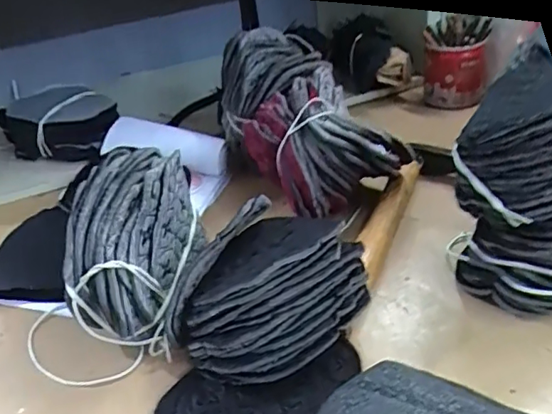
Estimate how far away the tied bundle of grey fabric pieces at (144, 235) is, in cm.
35.4
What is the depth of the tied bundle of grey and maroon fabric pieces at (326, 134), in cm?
48.0
